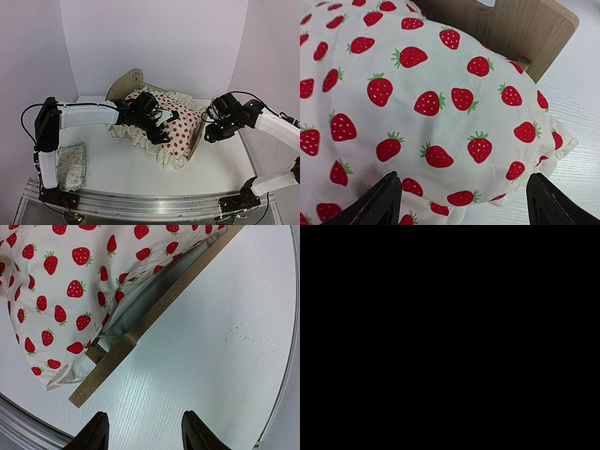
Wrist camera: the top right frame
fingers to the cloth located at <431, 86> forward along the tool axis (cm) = 4.5
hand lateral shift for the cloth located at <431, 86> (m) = left 0.021
